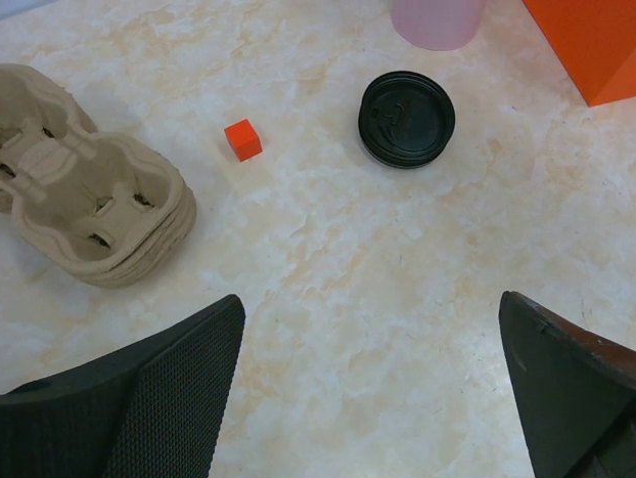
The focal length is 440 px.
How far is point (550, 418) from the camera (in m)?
0.11
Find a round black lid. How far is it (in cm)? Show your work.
Position in the image: (407, 110)
Edges: (395, 166), (418, 73)
Span in the image = sqrt((418 - 395)^2 + (166 - 73)^2) = 96 px
Actual span ≈ 9.7 cm
Depth = focal length * actual span / span in the image = 440 * 9.7 / 96 = 44.5 cm
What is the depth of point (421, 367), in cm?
36.9
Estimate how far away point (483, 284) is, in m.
0.40
